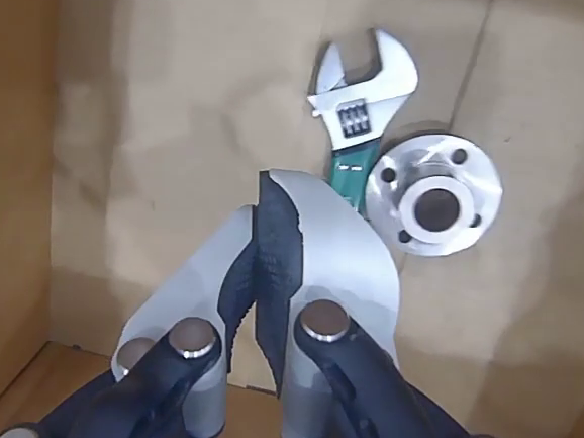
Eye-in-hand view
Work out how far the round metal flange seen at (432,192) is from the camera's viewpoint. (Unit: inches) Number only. 7.9
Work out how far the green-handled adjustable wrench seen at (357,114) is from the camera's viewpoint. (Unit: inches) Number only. 7.9
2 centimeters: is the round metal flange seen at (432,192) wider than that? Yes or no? yes
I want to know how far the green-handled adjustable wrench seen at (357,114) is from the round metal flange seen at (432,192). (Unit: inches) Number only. 1.8
